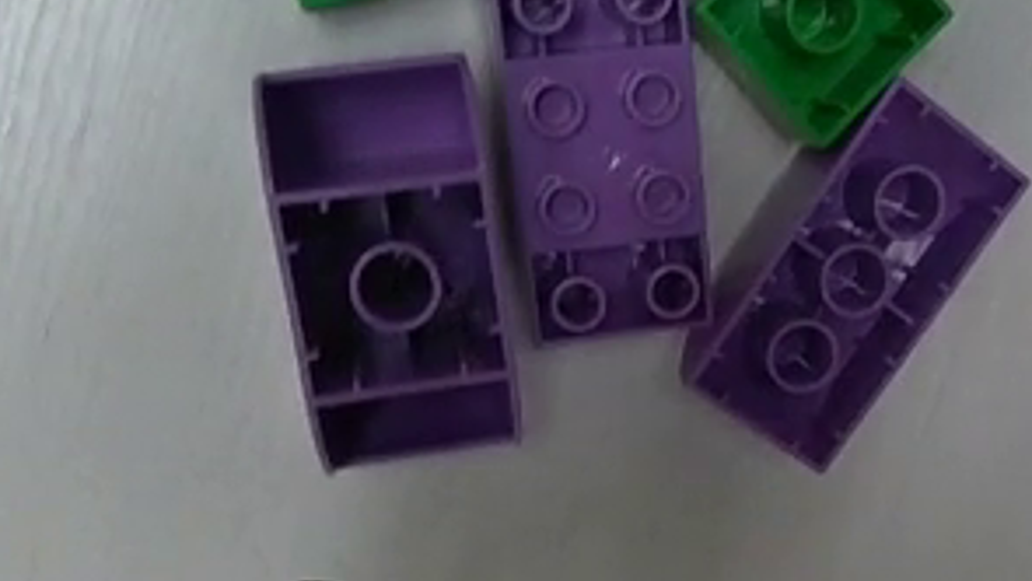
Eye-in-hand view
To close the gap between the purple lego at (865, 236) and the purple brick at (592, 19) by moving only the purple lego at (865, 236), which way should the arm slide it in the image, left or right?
left
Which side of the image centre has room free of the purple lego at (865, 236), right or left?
left
